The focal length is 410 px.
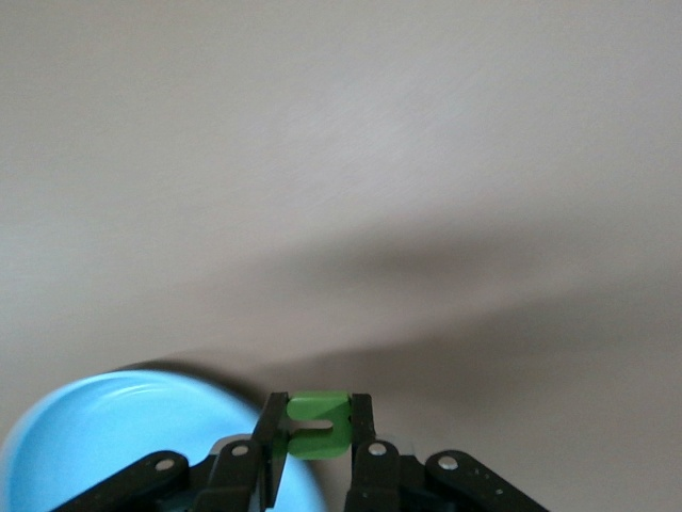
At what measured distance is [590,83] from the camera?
194 mm

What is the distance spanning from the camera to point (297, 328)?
23.2 centimetres

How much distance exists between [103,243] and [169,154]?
6.7 cm

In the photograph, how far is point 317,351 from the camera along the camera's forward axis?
0.762ft

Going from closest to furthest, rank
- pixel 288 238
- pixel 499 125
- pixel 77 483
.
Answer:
pixel 499 125, pixel 288 238, pixel 77 483

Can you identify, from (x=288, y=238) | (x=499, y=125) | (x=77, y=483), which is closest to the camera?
(x=499, y=125)

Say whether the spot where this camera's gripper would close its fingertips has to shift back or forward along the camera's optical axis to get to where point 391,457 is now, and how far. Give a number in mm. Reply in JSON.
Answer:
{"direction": "back", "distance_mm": 50}

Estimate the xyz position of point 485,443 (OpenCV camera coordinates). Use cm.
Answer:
(7.9, 10.2, 22.9)

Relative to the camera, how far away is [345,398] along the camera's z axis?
142mm

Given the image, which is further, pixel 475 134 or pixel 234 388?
pixel 234 388

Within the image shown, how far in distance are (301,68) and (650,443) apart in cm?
26.8

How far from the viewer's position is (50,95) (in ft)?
0.745

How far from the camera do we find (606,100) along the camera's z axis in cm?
19.4

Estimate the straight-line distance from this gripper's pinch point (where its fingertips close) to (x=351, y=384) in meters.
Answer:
0.071

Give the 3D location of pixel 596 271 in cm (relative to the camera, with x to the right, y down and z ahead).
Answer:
(12.7, 0.5, 20.7)

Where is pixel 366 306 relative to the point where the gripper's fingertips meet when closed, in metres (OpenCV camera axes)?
(0.022, -0.037, 0.060)

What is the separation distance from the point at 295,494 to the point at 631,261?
21.8 cm

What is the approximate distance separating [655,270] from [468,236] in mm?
94

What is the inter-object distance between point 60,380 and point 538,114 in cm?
31.4

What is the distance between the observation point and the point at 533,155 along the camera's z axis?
20.2 centimetres

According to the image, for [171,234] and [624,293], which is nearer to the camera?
[624,293]

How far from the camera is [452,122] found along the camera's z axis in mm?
204

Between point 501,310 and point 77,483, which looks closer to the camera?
point 501,310

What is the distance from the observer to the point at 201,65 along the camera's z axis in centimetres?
21.5

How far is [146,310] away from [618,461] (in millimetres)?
277

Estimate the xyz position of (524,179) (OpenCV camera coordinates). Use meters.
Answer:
(0.090, -0.040, 0.204)

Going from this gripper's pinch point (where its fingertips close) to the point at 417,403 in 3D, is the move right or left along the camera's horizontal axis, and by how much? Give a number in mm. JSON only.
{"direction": "right", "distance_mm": 51}
